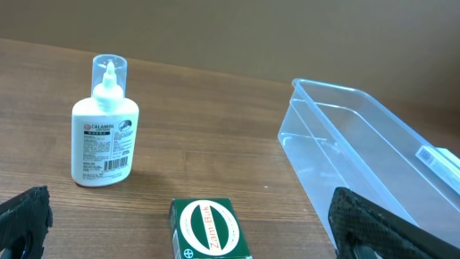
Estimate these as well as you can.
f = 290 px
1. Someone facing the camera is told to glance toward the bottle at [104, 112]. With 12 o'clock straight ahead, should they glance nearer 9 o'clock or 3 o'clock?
3 o'clock
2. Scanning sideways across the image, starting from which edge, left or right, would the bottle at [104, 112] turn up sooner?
left
